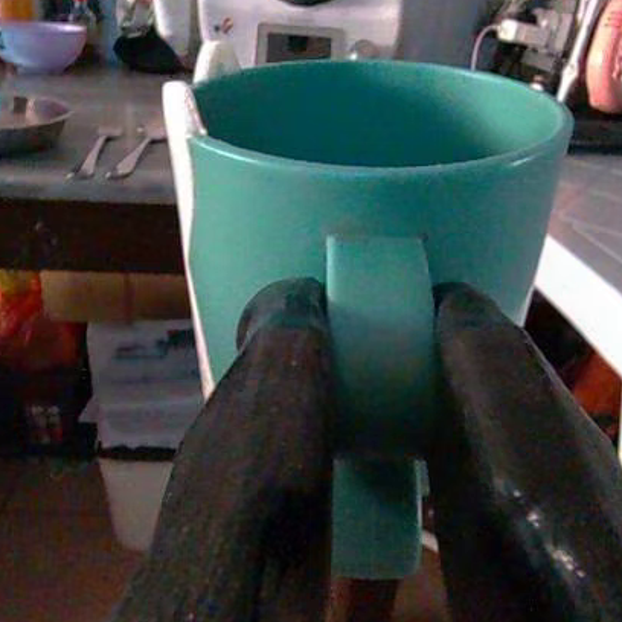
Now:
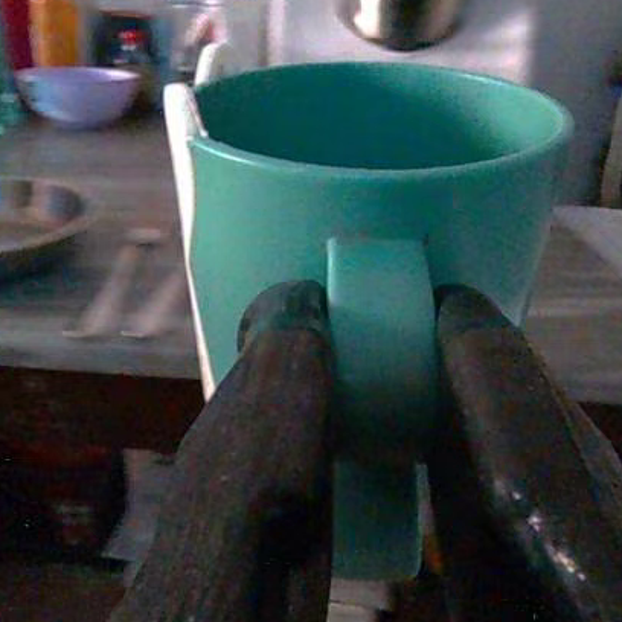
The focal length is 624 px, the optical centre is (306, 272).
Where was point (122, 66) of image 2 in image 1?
[74, 21]
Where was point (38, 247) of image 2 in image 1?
[38, 128]
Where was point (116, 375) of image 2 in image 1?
[98, 204]
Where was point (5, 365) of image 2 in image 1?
[23, 198]
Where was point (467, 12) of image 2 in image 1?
out of view
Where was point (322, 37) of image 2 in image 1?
out of view
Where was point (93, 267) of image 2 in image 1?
[74, 148]
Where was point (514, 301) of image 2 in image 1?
on the gripper
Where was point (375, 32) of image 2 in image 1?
out of view
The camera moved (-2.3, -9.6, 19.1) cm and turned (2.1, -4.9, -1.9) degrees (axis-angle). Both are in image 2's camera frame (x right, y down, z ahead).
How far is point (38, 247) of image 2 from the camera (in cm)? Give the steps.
Match in image 1: (38, 128)
Lens distortion: small
Without the rotation = (38, 128) rotated by (-2.1, 4.9, 1.9) degrees = (105, 148)
Disparity in y = 148 - 247 = -99 px
Pixels from centre = 148 - 272 = -124 px
Depth = (focal length × move down - pixels from centre × move ahead) / disparity = (624 × (-9.6) - (-124) × 19.1) / (-99) = (-5990.4 - (-2368.4)) / (-99) = -3622 / (-99) = 36.6 cm
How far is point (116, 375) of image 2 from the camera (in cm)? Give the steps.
Match in image 1: (98, 204)
Lens distortion: small
Without the rotation = (98, 204) rotated by (-2.1, 4.9, 1.9) degrees = (158, 223)
Disparity in y = 223 - 375 = -152 px
Pixels from centre = 223 - 272 = -49 px
Depth = (focal length × move down - pixels from centre × move ahead) / disparity = (624 × (-9.6) - (-49) × 19.1) / (-152) = (-5990.4 - (-935.9)) / (-152) = -5054.5 / (-152) = 33.3 cm
